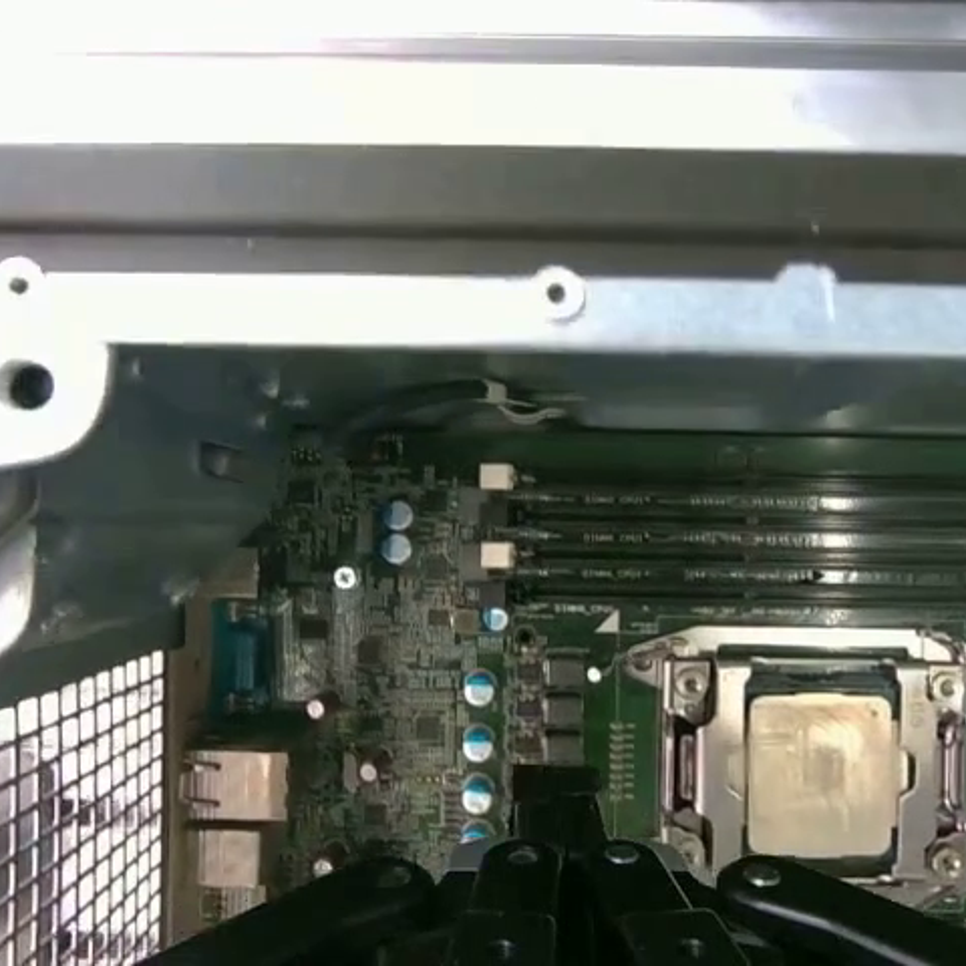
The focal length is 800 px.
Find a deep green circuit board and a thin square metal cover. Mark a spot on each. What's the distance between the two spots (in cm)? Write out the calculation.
Deep green circuit board: at (391, 642), depth ~ 22.1 cm
Thin square metal cover: at (824, 775), depth ~ 21.1 cm
Gap in the image plane ~ 12.1 cm
Depth gap = 22.1 - 21.1 = 1.0 cm
Distance = sqrt(gap in the image plane**2 + depth gap**2) = sqrt(12.1**2 + 1.0**2) = 12.1 cm
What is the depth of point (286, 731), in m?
0.20
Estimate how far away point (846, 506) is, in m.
0.22
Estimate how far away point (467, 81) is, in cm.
7.2
